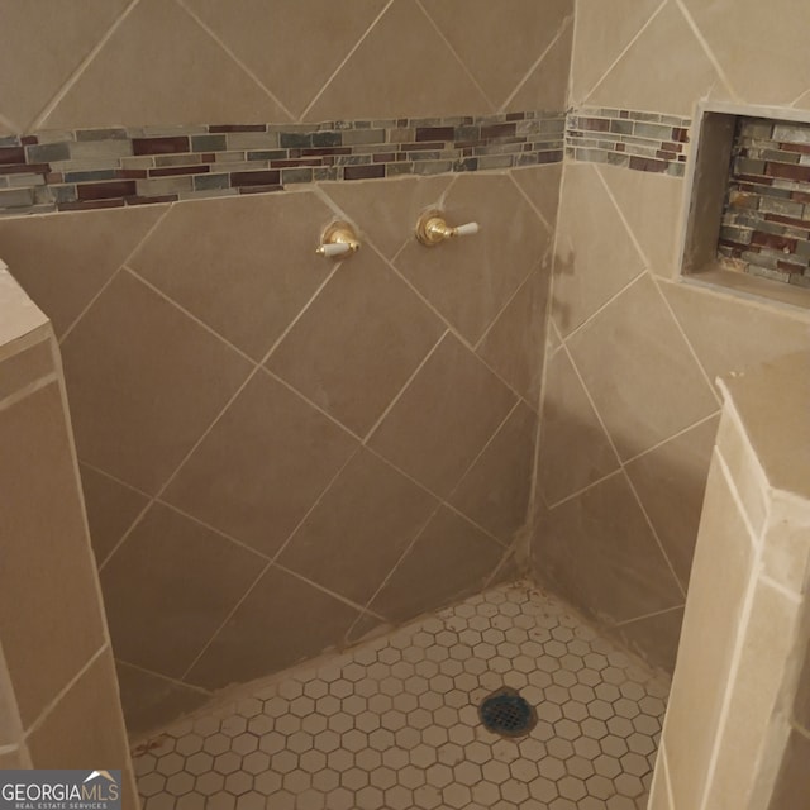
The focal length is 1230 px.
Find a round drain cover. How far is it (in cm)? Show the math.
Position in the image: (506, 713)
Edges: (481, 704), (535, 724)
Span in pixels = sqrt((535 - 481)^2 + (724 - 704)^2) = 58 px
Physical span ≈ 10.5 cm
Depth = focal length * physical span / span in pixels = 1230 * 10.5 / 58 = 222.7 cm
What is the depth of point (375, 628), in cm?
238.8
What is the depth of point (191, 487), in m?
2.02
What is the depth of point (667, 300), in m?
2.10
